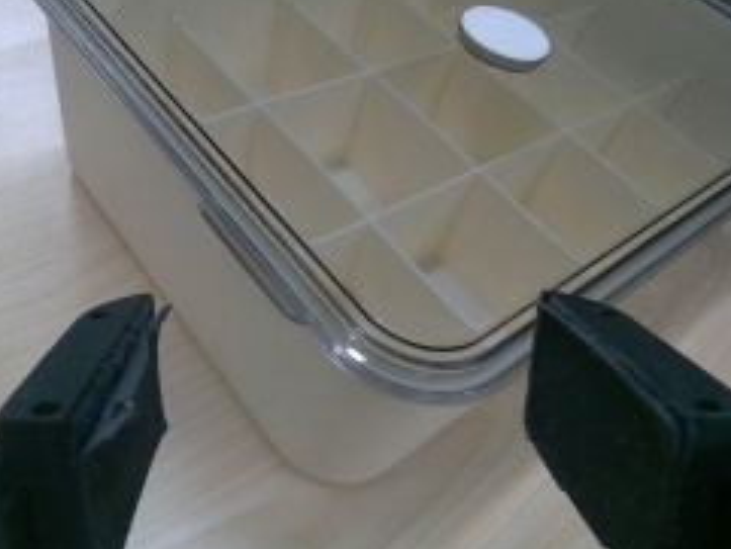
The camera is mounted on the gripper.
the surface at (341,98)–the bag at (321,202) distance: bag not visible
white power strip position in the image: no white power strip visible
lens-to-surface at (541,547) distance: 22.1 cm
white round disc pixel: (505,34)
